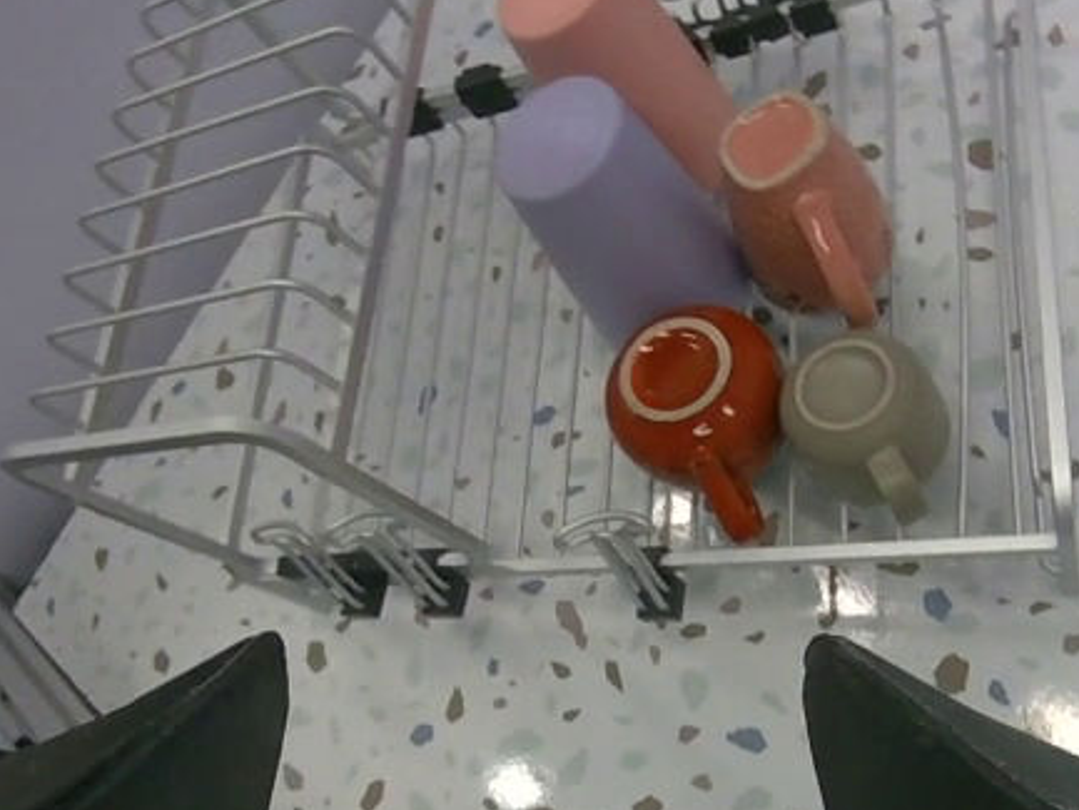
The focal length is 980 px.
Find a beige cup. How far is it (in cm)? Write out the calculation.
Pixel: (863, 402)
Opposite edges: (786, 386), (946, 450)
Size in pixels = √((946 − 786)² + (450 − 386)²) = 172 px
True size ≈ 7.3 cm
Depth = focal length × true size / size in pixels = 980 × 7.3 / 172 = 41.6 cm
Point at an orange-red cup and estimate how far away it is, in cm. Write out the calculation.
Pixel: (696, 382)
Opposite edges: (611, 424), (778, 424)
Size in pixels = 778 − 611 = 167 px
True size ≈ 7.3 cm
Depth = focal length × true size / size in pixels = 980 × 7.3 / 167 = 42.8 cm
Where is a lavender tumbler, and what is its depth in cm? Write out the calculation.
Pixel: (641, 245)
Opposite edges: (534, 92), (682, 304)
Size in pixels = √((682 − 534)² + (304 − 92)²) = 259 px
True size ≈ 11.3 cm
Depth = focal length × true size / size in pixels = 980 × 11.3 / 259 = 42.8 cm
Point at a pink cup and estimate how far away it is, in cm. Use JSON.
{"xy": [579, 16], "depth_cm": 42.2}
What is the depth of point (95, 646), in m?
0.702
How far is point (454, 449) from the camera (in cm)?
60.3
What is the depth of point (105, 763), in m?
0.093
